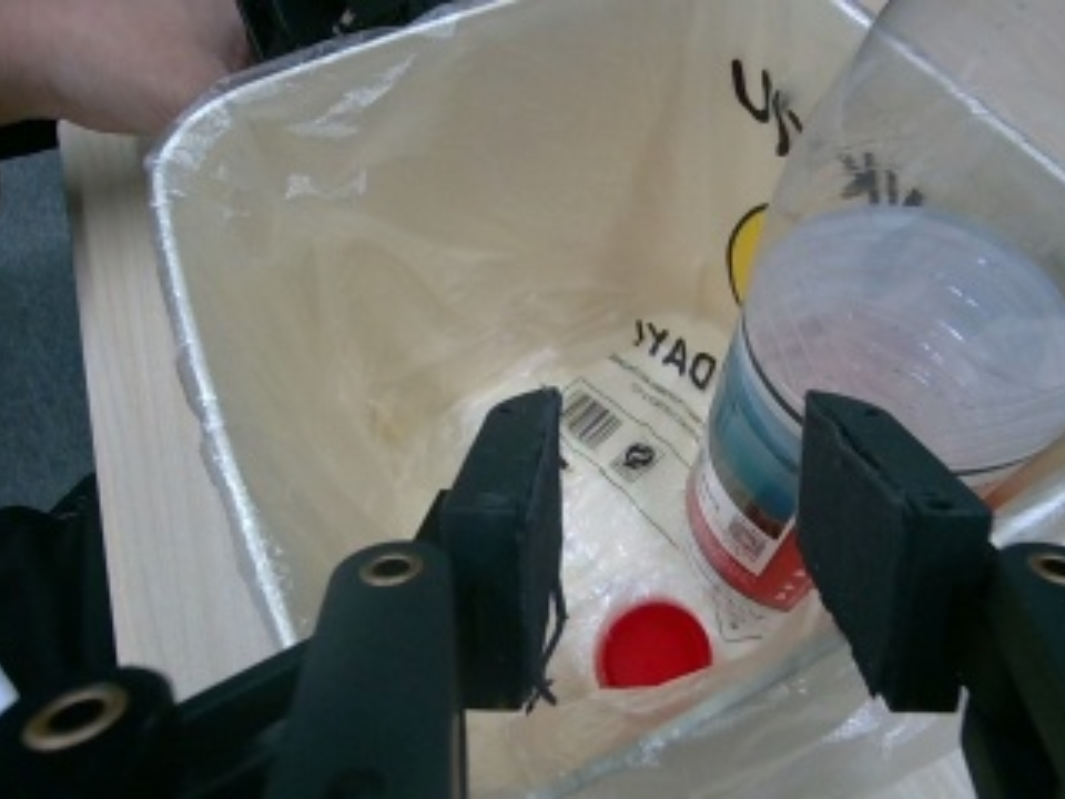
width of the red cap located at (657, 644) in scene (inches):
1.3
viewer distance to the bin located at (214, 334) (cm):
12.7
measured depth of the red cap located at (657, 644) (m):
0.223
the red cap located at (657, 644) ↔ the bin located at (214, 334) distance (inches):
6.1
